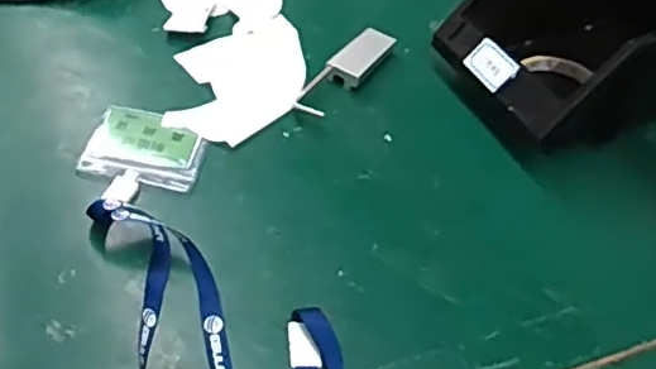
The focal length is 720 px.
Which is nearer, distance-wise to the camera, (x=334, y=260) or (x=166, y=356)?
(x=166, y=356)

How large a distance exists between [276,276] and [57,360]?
0.537ft

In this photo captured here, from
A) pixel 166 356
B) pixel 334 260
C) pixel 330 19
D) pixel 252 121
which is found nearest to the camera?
pixel 166 356

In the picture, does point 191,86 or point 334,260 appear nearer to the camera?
point 334,260

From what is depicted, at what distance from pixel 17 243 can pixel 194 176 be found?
0.487 feet

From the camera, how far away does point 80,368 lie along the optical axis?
46.2cm

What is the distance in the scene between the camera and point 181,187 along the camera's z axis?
575mm

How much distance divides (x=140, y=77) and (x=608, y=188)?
16.43 inches

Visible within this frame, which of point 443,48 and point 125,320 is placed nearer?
point 125,320

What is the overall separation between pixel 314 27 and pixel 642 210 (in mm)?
341

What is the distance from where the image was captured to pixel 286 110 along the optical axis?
648 millimetres

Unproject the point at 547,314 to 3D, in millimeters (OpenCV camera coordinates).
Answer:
(157, 93, 546)

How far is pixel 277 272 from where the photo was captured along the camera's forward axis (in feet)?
1.755

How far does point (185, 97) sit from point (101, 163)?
0.354 feet

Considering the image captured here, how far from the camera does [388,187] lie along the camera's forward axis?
0.610 meters

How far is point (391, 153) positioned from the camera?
636 millimetres

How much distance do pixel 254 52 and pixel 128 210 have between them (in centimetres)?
24.2

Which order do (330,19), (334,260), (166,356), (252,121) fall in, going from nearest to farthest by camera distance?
1. (166,356)
2. (334,260)
3. (252,121)
4. (330,19)

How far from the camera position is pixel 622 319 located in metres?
0.554

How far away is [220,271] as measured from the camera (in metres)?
0.526

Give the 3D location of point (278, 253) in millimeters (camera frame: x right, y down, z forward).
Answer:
(-38, 52, 546)

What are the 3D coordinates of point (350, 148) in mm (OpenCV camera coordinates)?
(18, -31, 633)

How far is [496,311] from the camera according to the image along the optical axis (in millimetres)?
541
